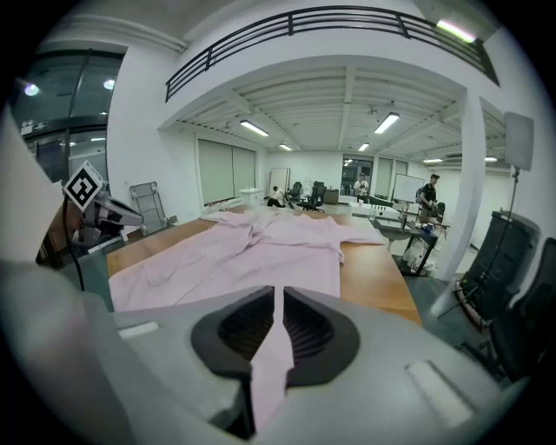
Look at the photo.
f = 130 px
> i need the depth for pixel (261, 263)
approximately 35 cm
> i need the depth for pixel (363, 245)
approximately 45 cm
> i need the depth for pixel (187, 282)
approximately 26 cm
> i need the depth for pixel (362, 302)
approximately 22 cm
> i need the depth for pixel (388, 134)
approximately 288 cm
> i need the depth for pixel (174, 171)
approximately 271 cm
